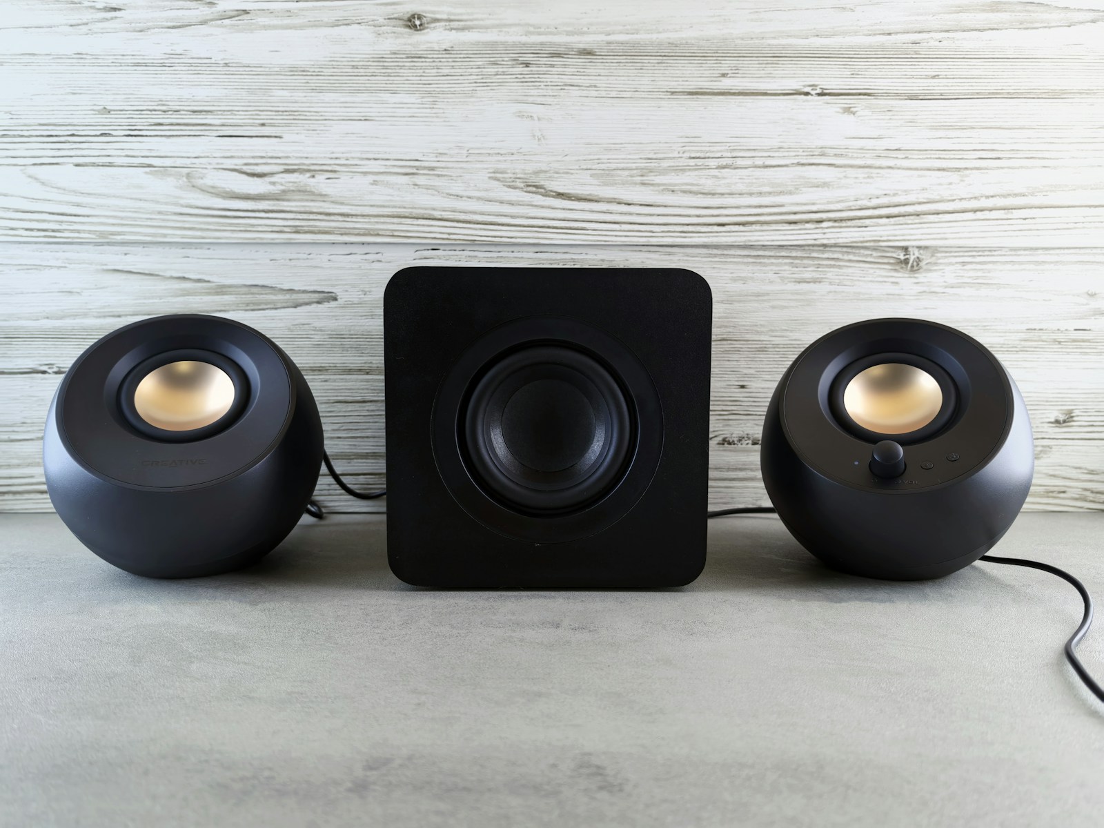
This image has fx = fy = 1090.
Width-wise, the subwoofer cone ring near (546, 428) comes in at 76 millimeters.
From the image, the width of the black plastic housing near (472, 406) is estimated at 144 millimeters.
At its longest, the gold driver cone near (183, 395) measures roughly 46 millimeters.
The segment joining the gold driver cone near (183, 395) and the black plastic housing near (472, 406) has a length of 135 millimeters.
